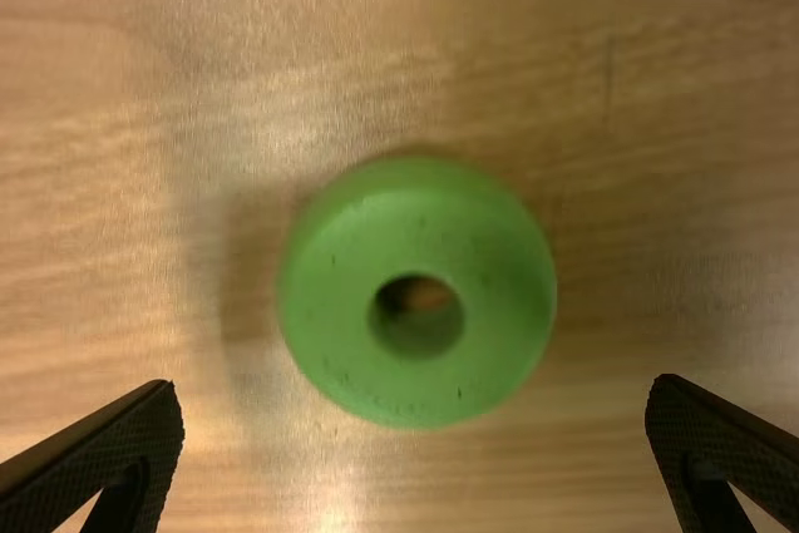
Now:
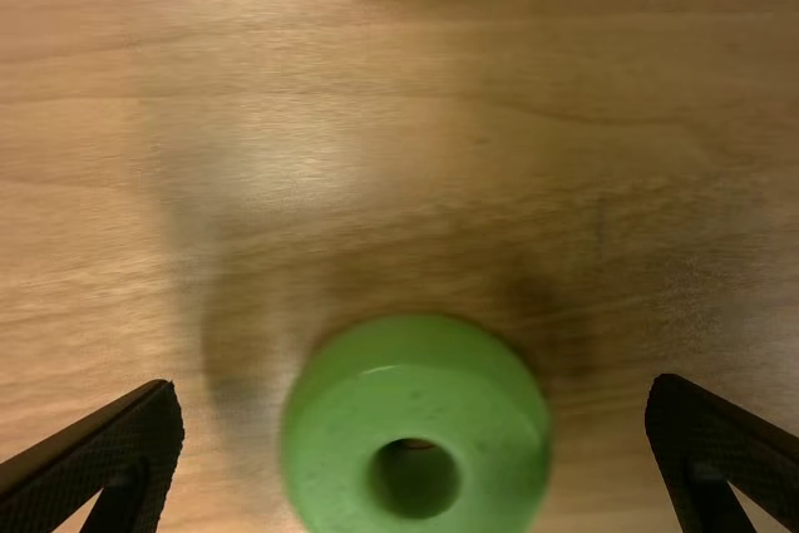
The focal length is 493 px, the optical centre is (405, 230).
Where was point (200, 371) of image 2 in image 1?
[196, 232]
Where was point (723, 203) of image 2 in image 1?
[735, 46]
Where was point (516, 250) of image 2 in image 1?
[521, 95]
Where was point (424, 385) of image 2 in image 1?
[428, 212]
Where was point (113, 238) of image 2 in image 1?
[102, 82]
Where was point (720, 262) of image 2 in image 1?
[729, 112]
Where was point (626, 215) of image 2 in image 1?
[635, 58]
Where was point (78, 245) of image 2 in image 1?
[65, 89]
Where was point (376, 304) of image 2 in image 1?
[377, 154]
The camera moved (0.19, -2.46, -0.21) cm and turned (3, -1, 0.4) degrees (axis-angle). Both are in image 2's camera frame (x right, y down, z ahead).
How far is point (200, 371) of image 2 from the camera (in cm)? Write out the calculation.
In image 1: (196, 232)
Lens distortion: small
With the camera's turn undone = (196, 232) rotated by (-3, 1, -0.4) degrees = (206, 259)
Parallax in y = 259 - 371 = -112 px
Pixels from centre = 259 - 230 = 29 px
Depth = (focal length * move down - pixels from centre * move ahead) / parallax = (493 * (-2.46) - 29 * (-0.21)) / (-112) = (-1212.78 - (-6.09)) / (-112) = -1206.69 / (-112) = 10.8 cm
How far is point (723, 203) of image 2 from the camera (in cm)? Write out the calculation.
In image 1: (735, 46)
Lens distortion: small
With the camera's turn undone = (735, 46) rotated by (-3, 1, -0.4) degrees = (740, 71)
Parallax in y = 71 - 203 = -132 px
Pixels from centre = 71 - 230 = -159 px
Depth = (focal length * move down - pixels from centre * move ahead) / parallax = (493 * (-2.46) - (-159) * (-0.21)) / (-132) = (-1212.78 - 33.39) / (-132) = -1246.17 / (-132) = 9.4 cm
